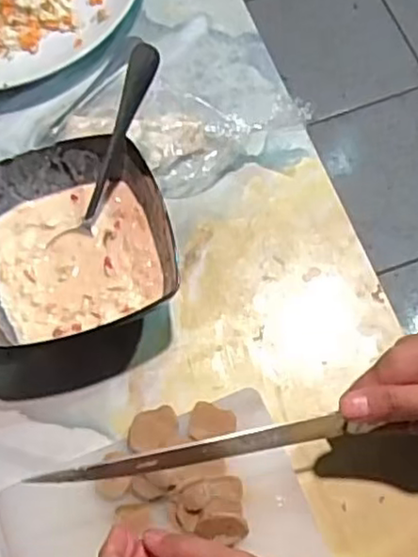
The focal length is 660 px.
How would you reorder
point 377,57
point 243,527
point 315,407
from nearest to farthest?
point 243,527, point 315,407, point 377,57

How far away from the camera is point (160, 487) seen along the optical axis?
427 mm

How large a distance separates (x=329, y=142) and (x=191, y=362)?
1.262m

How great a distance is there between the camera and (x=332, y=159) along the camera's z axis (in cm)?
160.4

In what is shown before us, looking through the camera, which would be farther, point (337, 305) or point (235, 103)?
point (235, 103)

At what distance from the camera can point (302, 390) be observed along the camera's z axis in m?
0.467

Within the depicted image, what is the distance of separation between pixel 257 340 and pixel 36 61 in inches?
11.51

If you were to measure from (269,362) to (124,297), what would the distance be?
114 mm

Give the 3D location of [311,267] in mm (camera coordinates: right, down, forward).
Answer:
(76, -8, 497)

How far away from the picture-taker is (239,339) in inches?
18.91

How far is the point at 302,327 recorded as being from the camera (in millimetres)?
483

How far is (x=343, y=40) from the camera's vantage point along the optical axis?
170.2 cm

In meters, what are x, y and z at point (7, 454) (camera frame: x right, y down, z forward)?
(-0.140, 0.122, 0.452)

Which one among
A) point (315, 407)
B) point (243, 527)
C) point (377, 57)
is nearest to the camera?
point (243, 527)

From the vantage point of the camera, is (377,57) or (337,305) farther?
(377,57)

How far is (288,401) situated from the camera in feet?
1.522

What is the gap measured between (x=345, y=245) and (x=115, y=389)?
20.2 cm

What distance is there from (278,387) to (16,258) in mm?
209

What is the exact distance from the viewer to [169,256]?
1.489ft

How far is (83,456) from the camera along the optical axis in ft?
1.472

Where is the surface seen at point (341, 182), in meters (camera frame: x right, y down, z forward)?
(0.302, -0.219, 1.533)

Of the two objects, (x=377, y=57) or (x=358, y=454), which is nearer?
(x=358, y=454)

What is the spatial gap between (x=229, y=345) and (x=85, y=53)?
0.892ft
